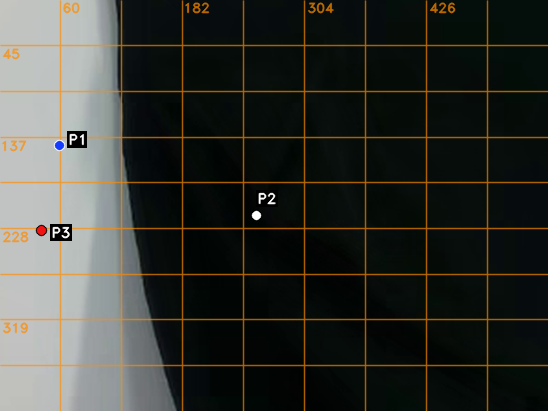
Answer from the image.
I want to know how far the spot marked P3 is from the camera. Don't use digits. Two hundred thirty-one millimetres.
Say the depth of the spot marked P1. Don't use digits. Two hundred forty-two millimetres.
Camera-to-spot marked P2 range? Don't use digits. Two hundred fifty-eight millimetres.
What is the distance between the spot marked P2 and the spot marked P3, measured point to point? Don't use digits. Fifty millimetres.
